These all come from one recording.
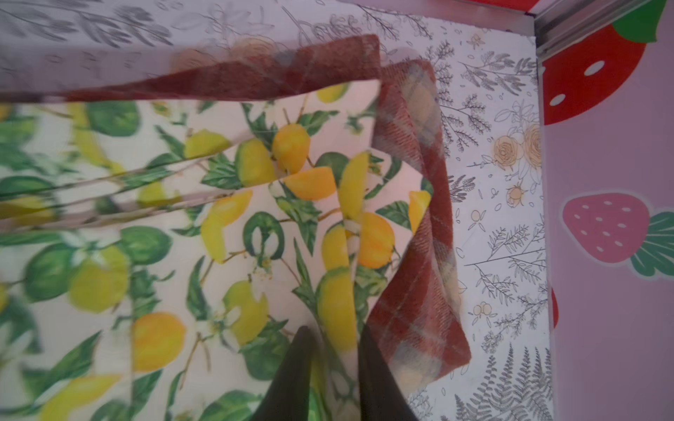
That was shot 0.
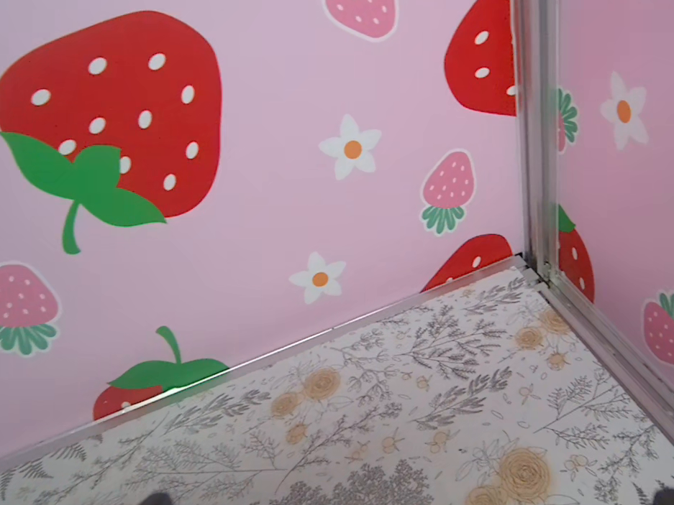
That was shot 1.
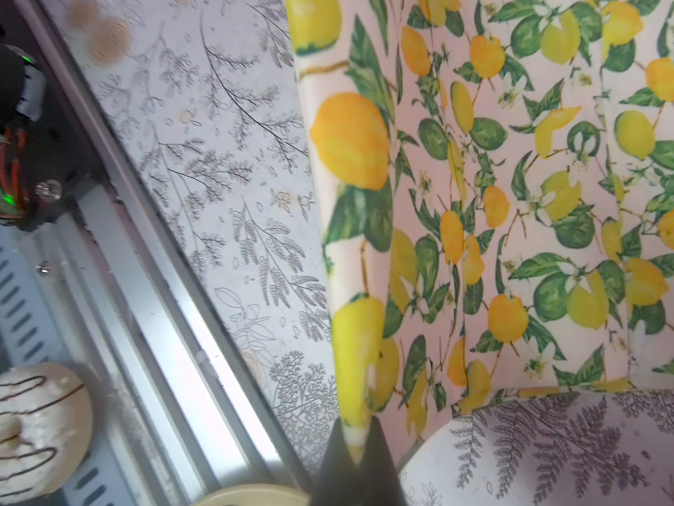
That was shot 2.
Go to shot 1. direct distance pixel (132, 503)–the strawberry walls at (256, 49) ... 40 cm
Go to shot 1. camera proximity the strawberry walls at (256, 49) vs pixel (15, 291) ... the strawberry walls at (256, 49)
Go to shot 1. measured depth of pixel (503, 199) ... 57 cm
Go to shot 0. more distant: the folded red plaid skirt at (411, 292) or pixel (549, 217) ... pixel (549, 217)
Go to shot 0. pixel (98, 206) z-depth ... 10 cm
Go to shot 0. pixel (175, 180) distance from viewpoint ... 11 cm
